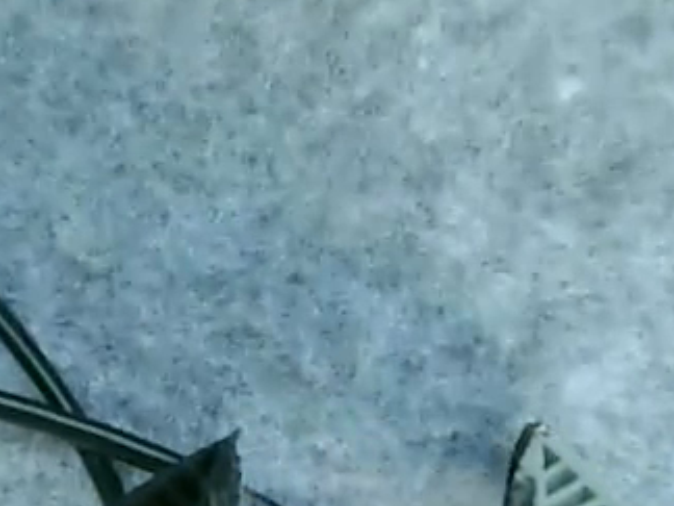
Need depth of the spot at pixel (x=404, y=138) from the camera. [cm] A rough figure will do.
12 cm.

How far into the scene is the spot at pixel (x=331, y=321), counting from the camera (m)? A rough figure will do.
0.12 m.

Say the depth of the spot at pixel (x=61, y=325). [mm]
124 mm.

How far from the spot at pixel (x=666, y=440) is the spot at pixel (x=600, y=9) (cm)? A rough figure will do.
6 cm.

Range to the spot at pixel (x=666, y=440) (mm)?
126 mm.

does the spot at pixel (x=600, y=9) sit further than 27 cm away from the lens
No.

